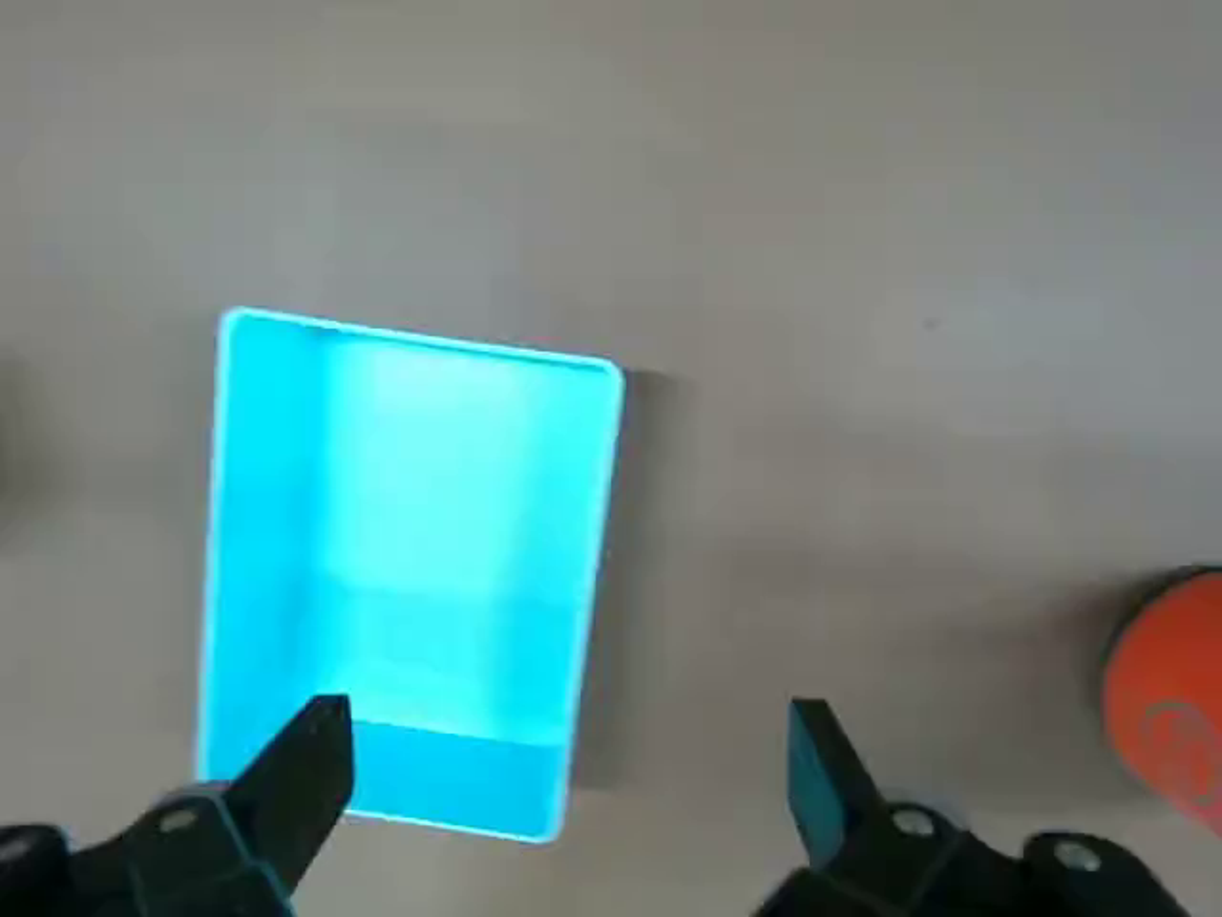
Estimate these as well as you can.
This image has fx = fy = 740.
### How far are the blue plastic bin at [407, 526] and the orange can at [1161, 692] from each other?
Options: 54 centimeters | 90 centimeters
54 centimeters

